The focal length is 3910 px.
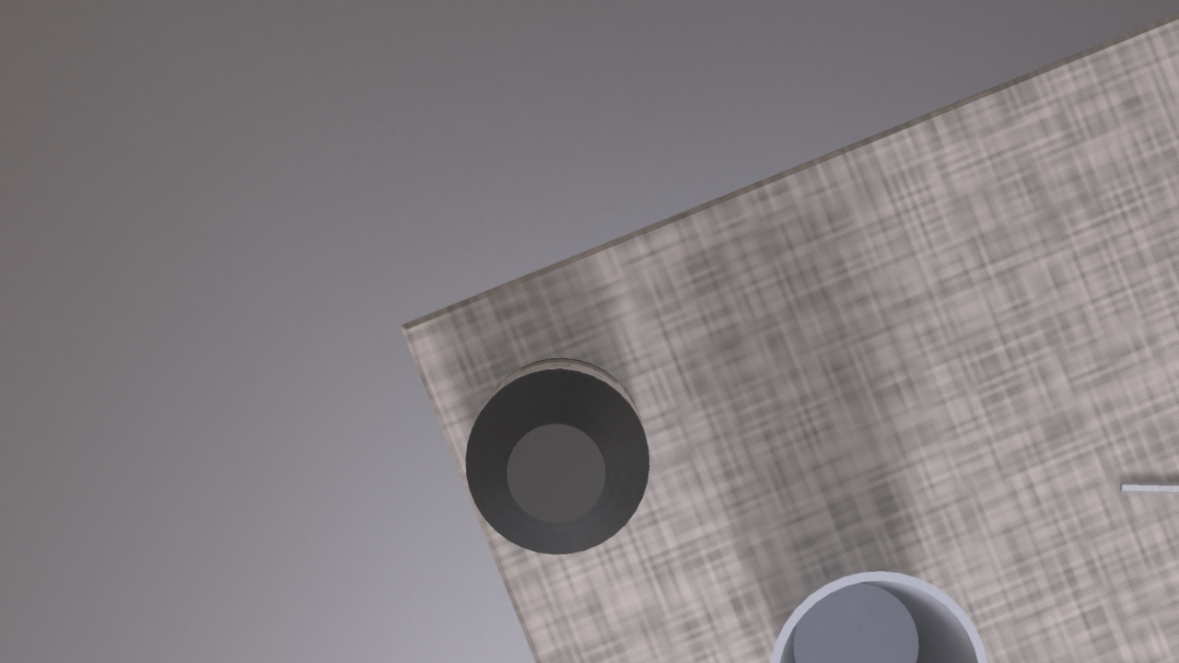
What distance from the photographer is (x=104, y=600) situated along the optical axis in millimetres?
2069

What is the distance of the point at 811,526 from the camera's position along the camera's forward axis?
4.467 feet

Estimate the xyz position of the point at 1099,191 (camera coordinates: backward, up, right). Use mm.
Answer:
(-1358, 48, 177)

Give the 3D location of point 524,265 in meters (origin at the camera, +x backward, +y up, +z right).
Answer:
(-2.064, 0.035, -0.034)

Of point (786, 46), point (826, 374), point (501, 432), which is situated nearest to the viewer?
point (501, 432)

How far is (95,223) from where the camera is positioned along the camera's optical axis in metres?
2.064

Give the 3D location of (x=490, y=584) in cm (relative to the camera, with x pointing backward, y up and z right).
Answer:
(-206.9, -13.4, -5.2)

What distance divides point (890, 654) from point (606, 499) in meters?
0.182

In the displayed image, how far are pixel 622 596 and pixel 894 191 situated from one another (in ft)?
0.557

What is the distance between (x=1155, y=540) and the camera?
4.467 ft

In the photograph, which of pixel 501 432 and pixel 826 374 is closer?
pixel 501 432

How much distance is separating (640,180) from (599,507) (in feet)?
2.810

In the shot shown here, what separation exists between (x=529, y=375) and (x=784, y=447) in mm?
151

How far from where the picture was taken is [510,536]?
1.237 m

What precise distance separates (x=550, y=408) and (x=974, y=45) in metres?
0.888

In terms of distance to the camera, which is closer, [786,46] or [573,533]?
[573,533]

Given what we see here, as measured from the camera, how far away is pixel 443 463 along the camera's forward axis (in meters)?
2.067

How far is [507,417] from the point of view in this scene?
1224 mm

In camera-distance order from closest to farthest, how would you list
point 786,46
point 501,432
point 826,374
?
point 501,432 → point 826,374 → point 786,46

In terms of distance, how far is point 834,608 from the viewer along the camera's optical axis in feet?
4.456

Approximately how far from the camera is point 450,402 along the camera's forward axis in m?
1.360

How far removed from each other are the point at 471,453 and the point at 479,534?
83.4 cm

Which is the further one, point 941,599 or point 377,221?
point 377,221
